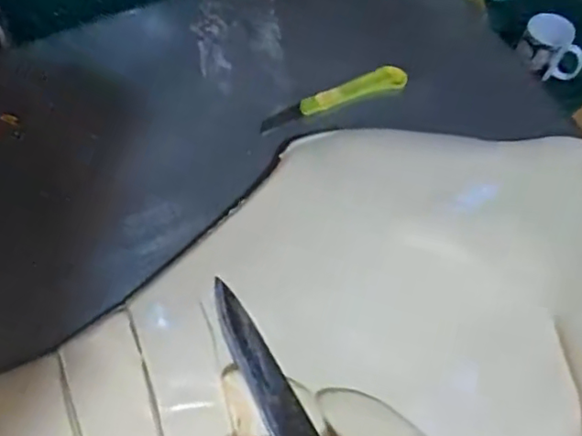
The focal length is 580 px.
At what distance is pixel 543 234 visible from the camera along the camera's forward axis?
57.4 cm

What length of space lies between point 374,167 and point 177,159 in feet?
0.742

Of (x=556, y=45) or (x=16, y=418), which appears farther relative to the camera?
(x=556, y=45)

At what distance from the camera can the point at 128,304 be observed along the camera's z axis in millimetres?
562

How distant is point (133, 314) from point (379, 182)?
287mm

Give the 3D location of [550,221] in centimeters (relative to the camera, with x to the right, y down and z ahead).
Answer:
(25.5, 0.3, 57.4)

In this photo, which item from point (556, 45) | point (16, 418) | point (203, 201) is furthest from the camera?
point (556, 45)

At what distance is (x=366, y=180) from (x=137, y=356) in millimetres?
293

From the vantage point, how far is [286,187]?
2.027 feet

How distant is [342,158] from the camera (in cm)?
63.0

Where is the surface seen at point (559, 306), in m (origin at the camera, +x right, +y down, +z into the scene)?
(0.256, 0.084, 0.557)

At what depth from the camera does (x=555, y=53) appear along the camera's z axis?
1020mm

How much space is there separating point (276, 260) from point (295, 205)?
6.2 centimetres

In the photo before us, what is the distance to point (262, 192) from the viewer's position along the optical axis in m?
0.610

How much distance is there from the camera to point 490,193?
0.605 metres

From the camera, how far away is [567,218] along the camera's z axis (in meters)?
0.568

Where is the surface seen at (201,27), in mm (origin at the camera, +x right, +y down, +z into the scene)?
(-114, -240, 737)

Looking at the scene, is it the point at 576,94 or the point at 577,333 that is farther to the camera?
the point at 576,94

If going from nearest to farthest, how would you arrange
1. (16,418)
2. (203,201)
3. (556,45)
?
(16,418) → (203,201) → (556,45)

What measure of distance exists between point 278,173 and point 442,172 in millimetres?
175

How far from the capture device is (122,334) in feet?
1.781

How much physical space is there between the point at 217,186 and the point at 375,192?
7.10 inches

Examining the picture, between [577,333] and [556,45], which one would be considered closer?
[577,333]
